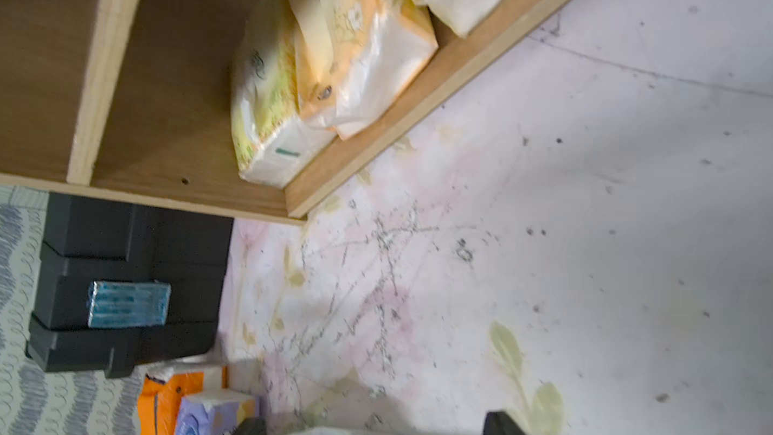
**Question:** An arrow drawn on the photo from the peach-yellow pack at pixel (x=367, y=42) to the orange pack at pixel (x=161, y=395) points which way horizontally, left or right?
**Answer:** left

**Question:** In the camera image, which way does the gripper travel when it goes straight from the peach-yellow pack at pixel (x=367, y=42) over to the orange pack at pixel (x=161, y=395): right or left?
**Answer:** left

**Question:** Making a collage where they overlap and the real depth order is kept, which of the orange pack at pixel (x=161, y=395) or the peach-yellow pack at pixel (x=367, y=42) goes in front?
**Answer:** the peach-yellow pack

